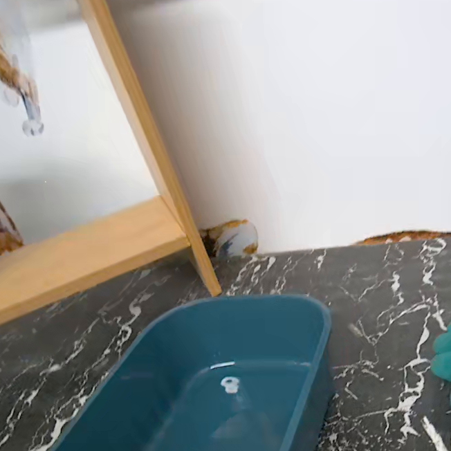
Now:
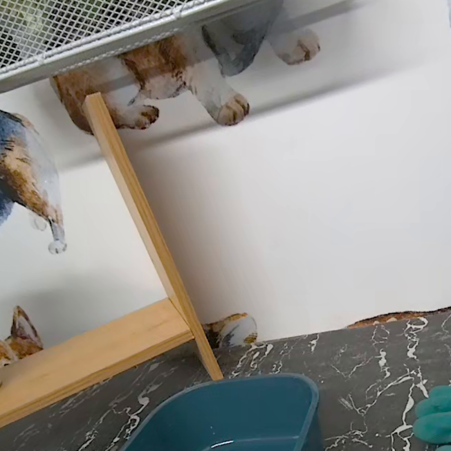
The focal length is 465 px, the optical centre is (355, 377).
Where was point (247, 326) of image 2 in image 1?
[247, 235]
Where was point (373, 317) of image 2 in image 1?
[385, 234]
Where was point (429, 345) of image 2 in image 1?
[447, 271]
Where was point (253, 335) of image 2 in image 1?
[253, 245]
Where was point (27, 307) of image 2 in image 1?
[2, 196]
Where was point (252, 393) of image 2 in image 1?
[257, 314]
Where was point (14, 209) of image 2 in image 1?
out of view
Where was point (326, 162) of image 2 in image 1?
[345, 45]
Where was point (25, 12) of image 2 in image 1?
out of view
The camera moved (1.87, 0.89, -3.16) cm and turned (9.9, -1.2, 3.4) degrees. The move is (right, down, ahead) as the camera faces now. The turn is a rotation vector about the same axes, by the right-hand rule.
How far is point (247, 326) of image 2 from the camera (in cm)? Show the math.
In image 1: (247, 235)
Lens distortion: small, but non-square pixels can throw off triangulation
Estimated depth ≈ 68.5 cm
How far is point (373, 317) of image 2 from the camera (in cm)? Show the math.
In image 1: (385, 234)
Lens distortion: small, but non-square pixels can throw off triangulation
Estimated depth ≈ 64.5 cm
